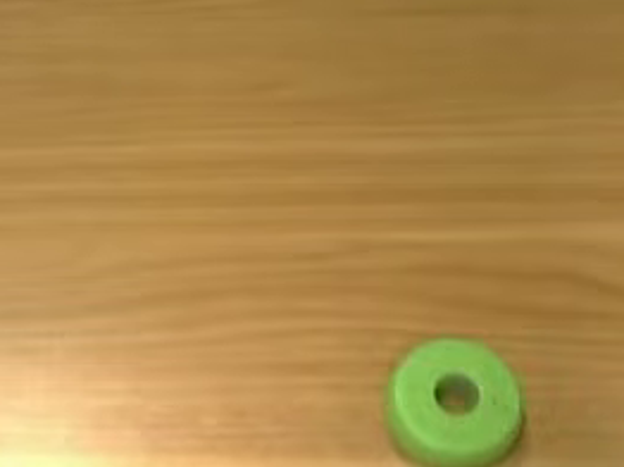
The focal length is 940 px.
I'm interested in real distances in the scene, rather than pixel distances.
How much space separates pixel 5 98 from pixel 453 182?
0.686 ft

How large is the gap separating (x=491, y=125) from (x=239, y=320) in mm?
159

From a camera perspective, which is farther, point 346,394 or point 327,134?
point 327,134

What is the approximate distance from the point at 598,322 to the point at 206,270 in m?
0.17

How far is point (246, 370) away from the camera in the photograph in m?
0.37

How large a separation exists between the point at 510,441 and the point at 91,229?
19.4 cm

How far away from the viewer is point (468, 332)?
0.38m

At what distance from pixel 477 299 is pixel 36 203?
193 millimetres

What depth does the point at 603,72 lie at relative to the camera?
1.556 feet

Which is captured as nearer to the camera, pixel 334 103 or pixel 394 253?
pixel 394 253

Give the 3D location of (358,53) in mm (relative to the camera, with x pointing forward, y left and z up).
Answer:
(471, -23, 86)

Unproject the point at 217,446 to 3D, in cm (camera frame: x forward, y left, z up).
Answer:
(34.6, 3.6, -8.1)

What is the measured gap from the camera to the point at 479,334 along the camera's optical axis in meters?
0.38

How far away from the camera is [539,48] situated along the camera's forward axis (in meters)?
0.48

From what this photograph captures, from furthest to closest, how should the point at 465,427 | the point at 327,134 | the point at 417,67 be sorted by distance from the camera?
the point at 417,67 → the point at 327,134 → the point at 465,427

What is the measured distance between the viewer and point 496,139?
445 millimetres

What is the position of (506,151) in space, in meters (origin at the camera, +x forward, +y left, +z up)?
(0.441, -0.090, 0.037)

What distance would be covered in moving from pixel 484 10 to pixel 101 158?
21.1 centimetres

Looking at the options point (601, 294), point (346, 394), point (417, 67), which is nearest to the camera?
point (346, 394)

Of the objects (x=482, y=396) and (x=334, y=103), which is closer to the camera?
(x=482, y=396)

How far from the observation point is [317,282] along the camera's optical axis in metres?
0.39

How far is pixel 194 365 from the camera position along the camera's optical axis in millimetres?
366

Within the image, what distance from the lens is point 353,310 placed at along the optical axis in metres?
0.39
